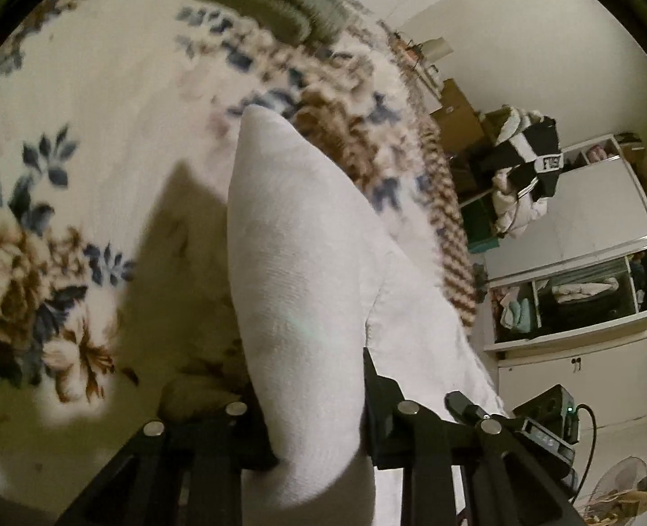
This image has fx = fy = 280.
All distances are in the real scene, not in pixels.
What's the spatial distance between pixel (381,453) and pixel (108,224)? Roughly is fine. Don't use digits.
nineteen centimetres
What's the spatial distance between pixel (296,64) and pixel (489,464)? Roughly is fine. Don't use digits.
forty centimetres
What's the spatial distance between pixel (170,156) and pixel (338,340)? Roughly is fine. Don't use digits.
eighteen centimetres
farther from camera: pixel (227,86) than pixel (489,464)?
yes
